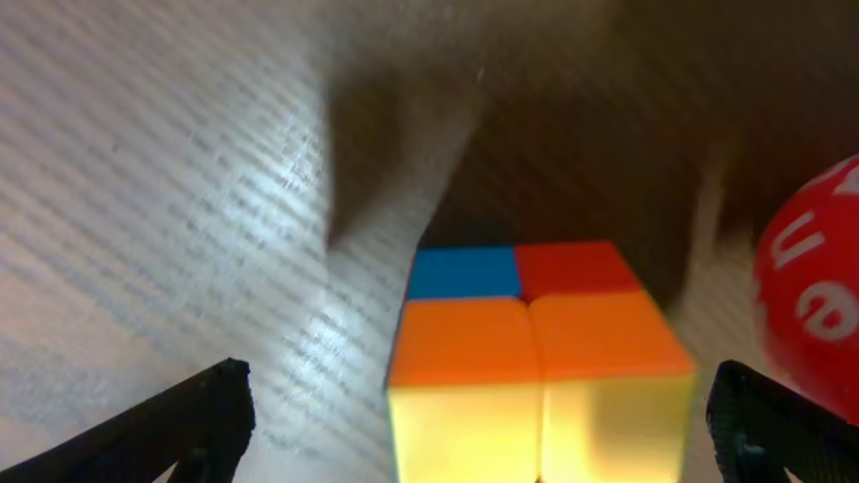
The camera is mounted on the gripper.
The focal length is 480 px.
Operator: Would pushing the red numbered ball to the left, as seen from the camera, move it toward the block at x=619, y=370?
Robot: Yes.
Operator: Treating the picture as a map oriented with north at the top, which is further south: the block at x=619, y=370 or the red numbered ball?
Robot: The block.
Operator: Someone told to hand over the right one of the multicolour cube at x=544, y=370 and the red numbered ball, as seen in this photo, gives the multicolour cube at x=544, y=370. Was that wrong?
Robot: Yes.
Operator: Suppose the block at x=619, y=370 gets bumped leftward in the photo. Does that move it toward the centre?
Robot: Yes.
